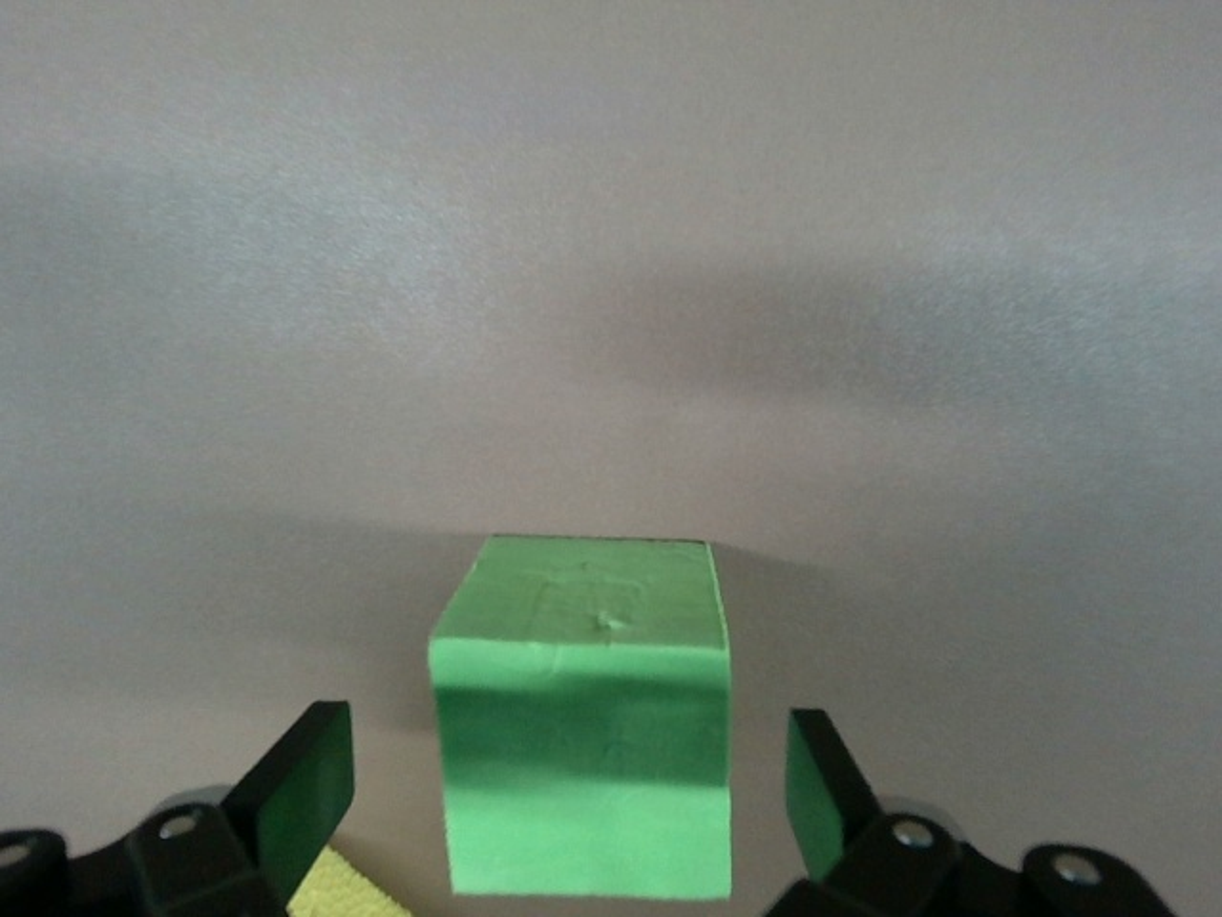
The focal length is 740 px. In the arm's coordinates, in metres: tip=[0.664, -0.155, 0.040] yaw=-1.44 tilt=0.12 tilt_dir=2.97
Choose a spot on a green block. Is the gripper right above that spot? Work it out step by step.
Green block: at (581, 765)
Where the gripper would land: (570, 746)
Offset right in the picture: about 0.004 m
Offset up in the picture: about 0.005 m, ignoring height (the point only appears below the landing spot because of the viewpoint)
Picture right, in the arm's axes = (cos(yaw), sin(yaw)) = (cos(-1.44), sin(-1.44)) = (0.130, -0.991)
Picture up, in the arm's axes = (-sin(yaw), cos(yaw)) = (0.991, 0.130)
Move = offset right * picture right + offset up * picture up = 0.004 * (0.130, -0.991) + 0.005 * (0.991, 0.130) = (0.005, -0.003) m
Target = tip + move = (0.664, -0.155) + (0.005, -0.003) = (0.669, -0.158) m
Length of the move = sqrt(0.005^2 + (-0.003)^2) = 0.006 m
Lined up (within 0.02 m)? 0.006 < 0.02, so yes
